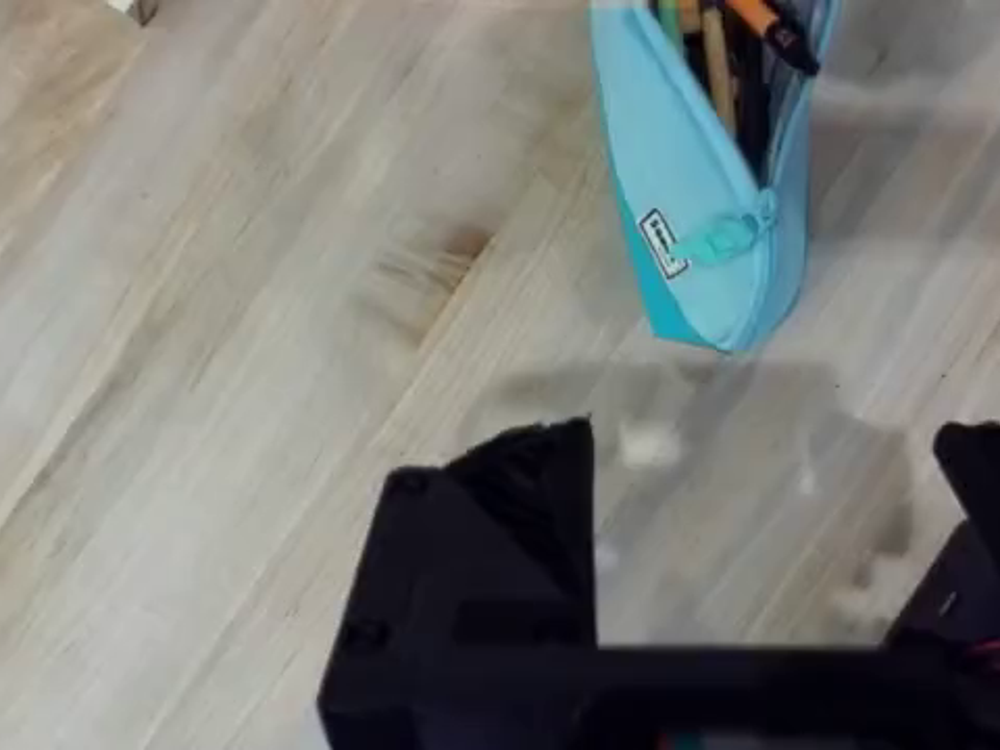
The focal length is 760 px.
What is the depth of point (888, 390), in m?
0.396
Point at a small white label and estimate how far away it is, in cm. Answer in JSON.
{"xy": [657, 232], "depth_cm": 35.8}
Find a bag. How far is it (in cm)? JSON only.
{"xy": [713, 219], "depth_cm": 32.9}
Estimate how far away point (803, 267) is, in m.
0.379
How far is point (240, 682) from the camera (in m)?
0.407
